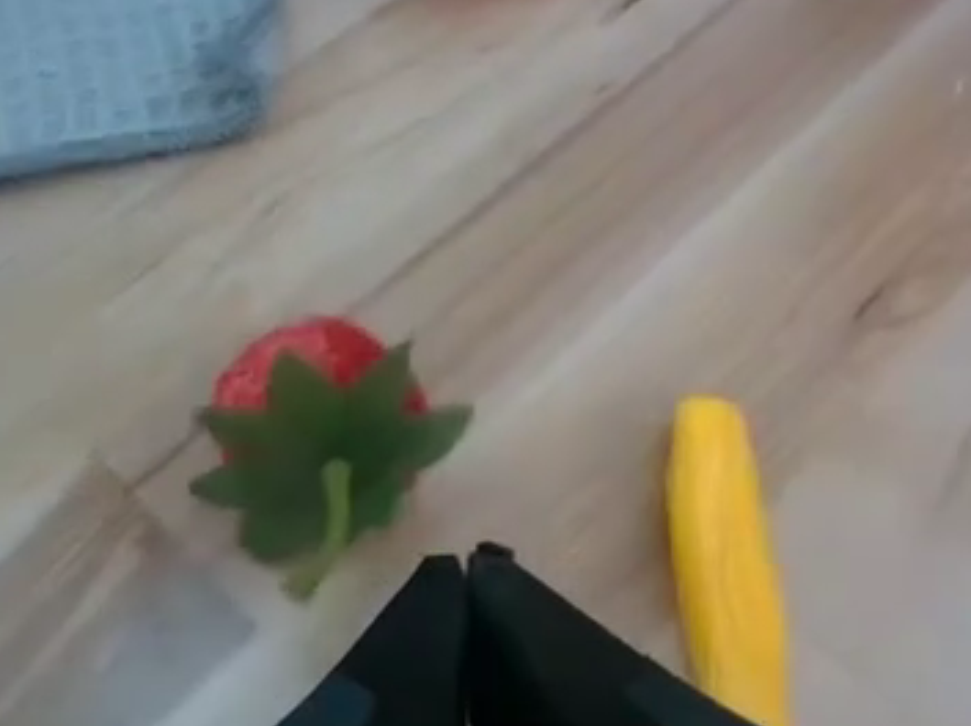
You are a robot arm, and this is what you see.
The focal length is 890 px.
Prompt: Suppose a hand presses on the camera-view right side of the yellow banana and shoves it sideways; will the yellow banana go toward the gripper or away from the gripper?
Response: toward the gripper

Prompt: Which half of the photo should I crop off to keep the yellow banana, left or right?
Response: left

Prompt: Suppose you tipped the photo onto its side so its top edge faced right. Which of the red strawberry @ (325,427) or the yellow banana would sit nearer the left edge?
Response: the yellow banana

